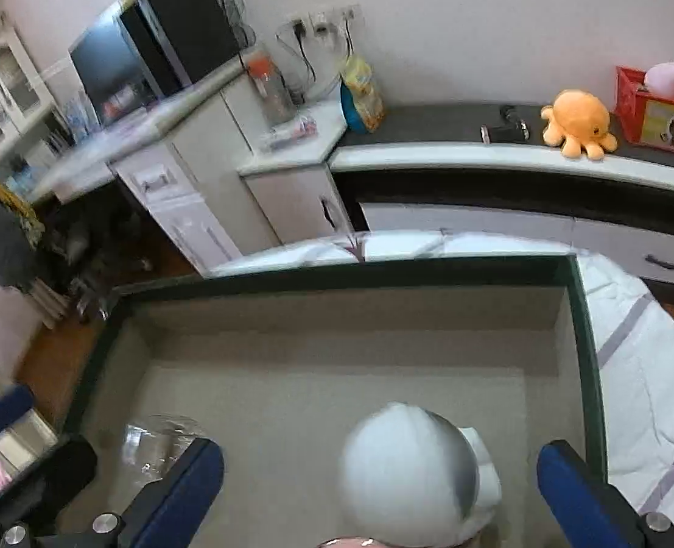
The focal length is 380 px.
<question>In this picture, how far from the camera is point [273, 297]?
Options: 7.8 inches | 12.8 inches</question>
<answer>7.8 inches</answer>
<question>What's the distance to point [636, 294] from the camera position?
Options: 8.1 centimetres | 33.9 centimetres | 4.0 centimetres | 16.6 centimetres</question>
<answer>16.6 centimetres</answer>
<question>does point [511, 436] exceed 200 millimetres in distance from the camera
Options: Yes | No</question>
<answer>No</answer>
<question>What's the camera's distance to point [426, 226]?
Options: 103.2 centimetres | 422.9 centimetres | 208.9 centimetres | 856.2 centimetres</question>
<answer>103.2 centimetres</answer>
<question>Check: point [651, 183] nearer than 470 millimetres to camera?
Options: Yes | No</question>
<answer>No</answer>
